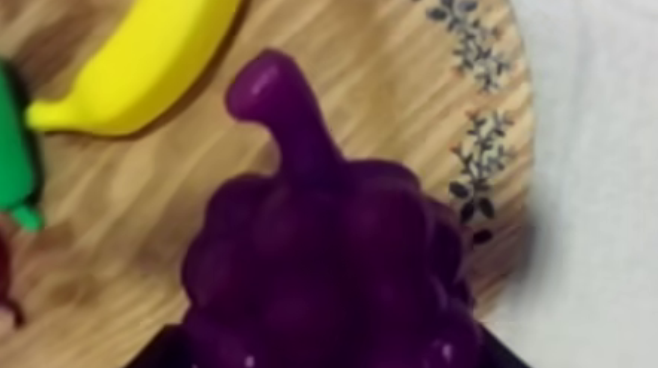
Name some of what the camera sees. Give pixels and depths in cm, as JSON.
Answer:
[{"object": "banana", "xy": [158, 39], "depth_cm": 18.8}, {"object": "wooden board", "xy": [402, 73], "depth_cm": 21.4}]

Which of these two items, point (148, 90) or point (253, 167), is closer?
point (148, 90)

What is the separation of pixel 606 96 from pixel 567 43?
2.7 cm

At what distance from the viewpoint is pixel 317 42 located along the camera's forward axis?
219mm

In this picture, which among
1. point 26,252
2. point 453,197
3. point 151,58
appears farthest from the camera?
point 26,252

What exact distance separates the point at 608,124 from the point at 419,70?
82 mm

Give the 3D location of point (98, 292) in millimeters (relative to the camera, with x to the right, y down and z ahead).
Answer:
(-101, 47, 236)

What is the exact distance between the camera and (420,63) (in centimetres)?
21.2

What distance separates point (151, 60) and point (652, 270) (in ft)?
0.72

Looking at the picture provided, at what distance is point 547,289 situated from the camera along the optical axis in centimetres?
22.4

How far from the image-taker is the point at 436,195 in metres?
0.21

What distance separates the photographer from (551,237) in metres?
0.22

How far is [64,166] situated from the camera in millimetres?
231

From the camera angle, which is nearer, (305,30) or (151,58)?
(151,58)

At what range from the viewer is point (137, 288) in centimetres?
23.5

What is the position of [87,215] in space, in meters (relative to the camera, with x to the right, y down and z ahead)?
(-0.104, 0.012, 0.233)

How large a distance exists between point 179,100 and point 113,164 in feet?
0.13

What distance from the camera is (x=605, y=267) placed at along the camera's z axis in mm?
222
